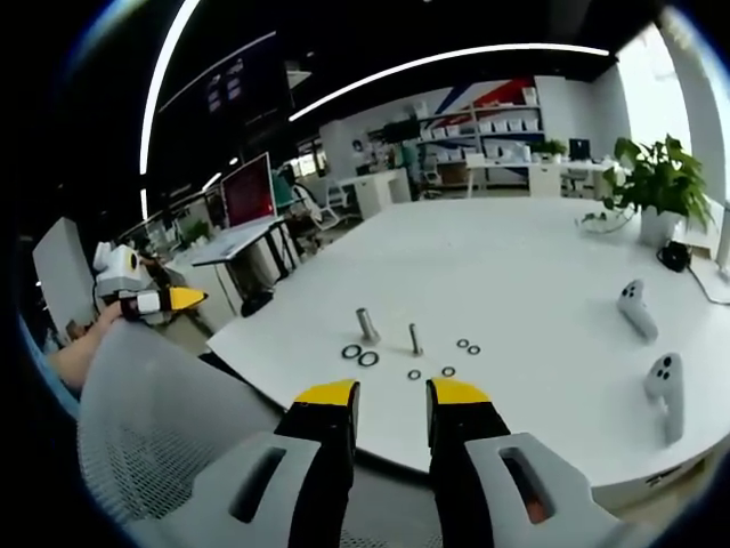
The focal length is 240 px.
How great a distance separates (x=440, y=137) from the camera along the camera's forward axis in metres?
5.130

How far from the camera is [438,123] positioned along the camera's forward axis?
16.530 feet

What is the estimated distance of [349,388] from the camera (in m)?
0.096

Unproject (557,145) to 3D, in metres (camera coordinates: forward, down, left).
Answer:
(2.232, -1.717, -2.328)

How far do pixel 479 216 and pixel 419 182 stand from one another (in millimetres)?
4026

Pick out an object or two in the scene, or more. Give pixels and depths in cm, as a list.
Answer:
- thick grey stud [366, 323]: 38.7 cm
- thinner threaded stud [414, 338]: 34.0 cm
- big white table [536, 263]: 49.2 cm

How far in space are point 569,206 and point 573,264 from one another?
564 mm

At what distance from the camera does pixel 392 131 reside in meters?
3.967

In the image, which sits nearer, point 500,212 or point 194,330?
point 500,212

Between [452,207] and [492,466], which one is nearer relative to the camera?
[492,466]

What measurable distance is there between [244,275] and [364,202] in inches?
93.19

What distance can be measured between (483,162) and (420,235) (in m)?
2.486

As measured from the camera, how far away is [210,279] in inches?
76.42

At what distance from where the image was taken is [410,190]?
427.7cm

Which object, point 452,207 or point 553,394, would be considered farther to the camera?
point 452,207

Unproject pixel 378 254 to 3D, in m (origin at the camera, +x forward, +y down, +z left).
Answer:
(0.757, -0.065, 0.012)

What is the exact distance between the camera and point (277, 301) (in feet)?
2.058

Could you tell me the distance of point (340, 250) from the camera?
866mm
